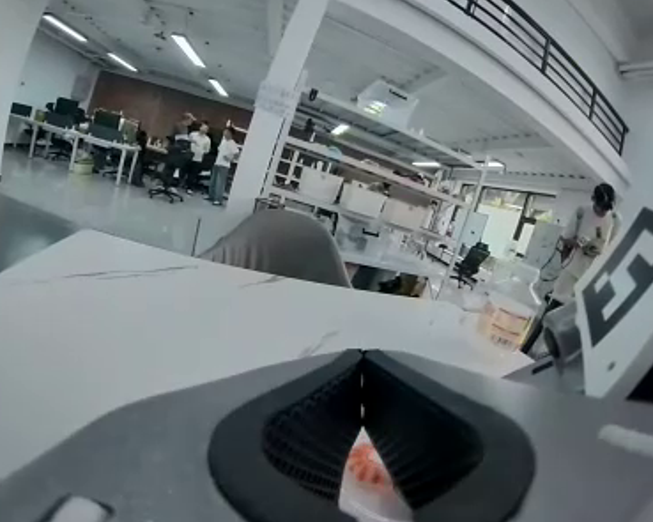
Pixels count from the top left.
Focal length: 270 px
camera depth of the spot at pixel (x=218, y=99) (feet):
17.2
the spot at pixel (x=276, y=4) rearward offset from the spot at pixel (x=391, y=305) (feet):
4.8
nearer the camera, the spot at pixel (x=432, y=0) or the spot at pixel (x=469, y=144):
spot at pixel (x=432, y=0)
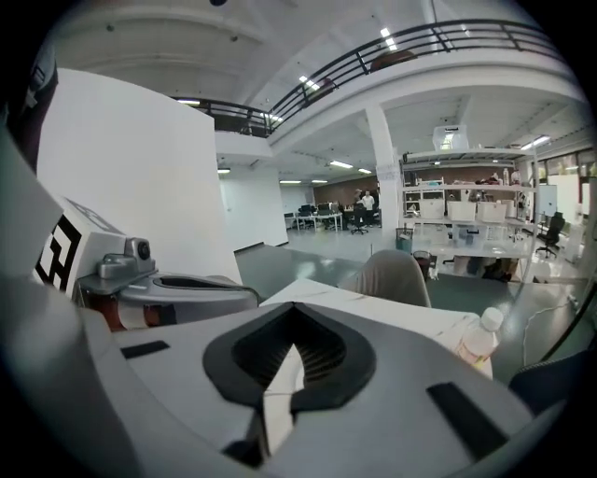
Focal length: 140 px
camera depth of the spot at pixel (x=280, y=253) (feet):
12.0
the spot at pixel (x=257, y=168) rearward offset from the spot at pixel (x=387, y=205) (feet):
8.5
nearer the camera, the spot at pixel (x=338, y=176) or the spot at pixel (x=256, y=230):
spot at pixel (x=256, y=230)
